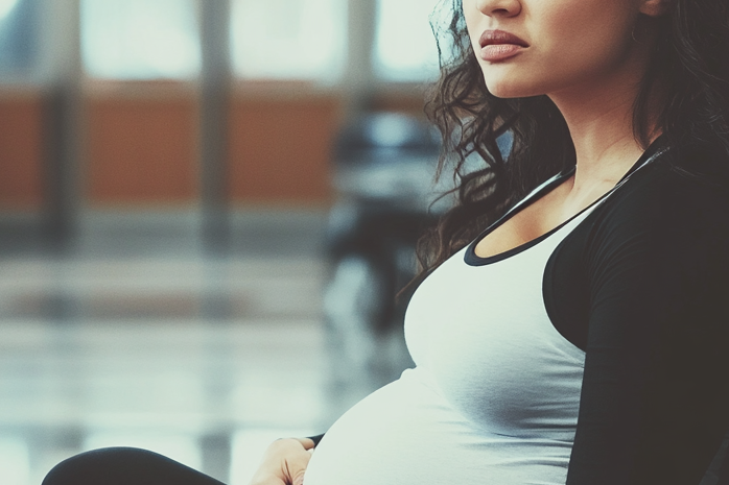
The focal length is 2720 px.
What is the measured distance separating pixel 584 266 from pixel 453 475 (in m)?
0.27

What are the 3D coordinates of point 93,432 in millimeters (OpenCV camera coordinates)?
(-849, 596, 8509)

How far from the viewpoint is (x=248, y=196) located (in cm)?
2303

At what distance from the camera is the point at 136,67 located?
22.9 meters

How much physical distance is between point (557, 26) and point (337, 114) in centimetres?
2061

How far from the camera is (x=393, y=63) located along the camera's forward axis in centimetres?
2299

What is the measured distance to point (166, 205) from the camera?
23.0 m

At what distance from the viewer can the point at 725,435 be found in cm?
217

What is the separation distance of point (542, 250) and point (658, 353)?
0.27m

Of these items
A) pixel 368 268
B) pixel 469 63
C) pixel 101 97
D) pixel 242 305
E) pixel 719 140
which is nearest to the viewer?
pixel 719 140

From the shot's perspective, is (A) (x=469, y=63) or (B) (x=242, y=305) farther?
(B) (x=242, y=305)

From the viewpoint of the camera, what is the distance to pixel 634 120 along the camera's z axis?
7.66 feet

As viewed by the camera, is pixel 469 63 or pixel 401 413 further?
pixel 469 63

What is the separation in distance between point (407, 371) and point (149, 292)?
42.8 ft

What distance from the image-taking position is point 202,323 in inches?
520

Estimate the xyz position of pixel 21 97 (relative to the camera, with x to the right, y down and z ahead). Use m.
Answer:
(-2.88, -1.22, 22.74)

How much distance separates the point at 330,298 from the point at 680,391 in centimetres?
1213

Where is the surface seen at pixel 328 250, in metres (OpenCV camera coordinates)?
(-0.17, 0.04, 12.76)

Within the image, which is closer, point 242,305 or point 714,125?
point 714,125

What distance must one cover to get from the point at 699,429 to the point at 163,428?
6.65m

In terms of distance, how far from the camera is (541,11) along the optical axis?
227 cm

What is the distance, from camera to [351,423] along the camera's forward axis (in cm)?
258

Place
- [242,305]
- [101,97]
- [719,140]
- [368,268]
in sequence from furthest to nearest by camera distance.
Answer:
1. [101,97]
2. [242,305]
3. [368,268]
4. [719,140]
